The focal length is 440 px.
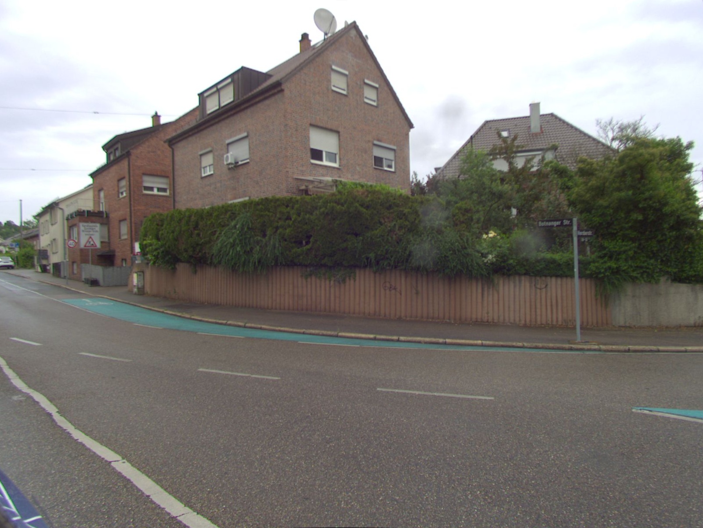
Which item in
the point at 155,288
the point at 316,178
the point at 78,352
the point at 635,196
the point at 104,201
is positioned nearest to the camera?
the point at 78,352

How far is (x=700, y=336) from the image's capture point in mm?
12677

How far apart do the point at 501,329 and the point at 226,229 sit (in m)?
9.98

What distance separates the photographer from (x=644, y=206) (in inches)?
533

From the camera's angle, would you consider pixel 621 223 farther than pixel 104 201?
No

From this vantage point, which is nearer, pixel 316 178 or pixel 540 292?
pixel 540 292

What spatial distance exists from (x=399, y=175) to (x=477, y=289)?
10.8 m

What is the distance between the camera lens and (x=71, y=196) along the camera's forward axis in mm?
39971

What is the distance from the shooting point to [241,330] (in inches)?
480

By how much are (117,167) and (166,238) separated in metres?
16.4

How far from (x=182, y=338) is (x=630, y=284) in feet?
45.6

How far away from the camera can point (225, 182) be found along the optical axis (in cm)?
2116

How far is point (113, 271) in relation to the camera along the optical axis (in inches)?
1104

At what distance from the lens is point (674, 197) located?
13.5m

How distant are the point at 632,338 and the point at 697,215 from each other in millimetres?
4959

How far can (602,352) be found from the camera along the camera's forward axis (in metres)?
9.79

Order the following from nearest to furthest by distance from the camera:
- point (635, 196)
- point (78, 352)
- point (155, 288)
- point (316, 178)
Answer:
1. point (78, 352)
2. point (635, 196)
3. point (316, 178)
4. point (155, 288)

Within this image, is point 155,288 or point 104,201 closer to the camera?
point 155,288

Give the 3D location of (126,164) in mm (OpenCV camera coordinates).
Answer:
(-15440, -6591, 29768)

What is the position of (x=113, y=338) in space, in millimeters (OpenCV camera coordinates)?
(-5609, 1702, 10218)

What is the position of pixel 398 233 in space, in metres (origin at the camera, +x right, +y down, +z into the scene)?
(1.49, -0.95, 14.14)

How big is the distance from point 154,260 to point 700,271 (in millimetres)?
21273

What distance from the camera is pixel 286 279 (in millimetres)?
15665
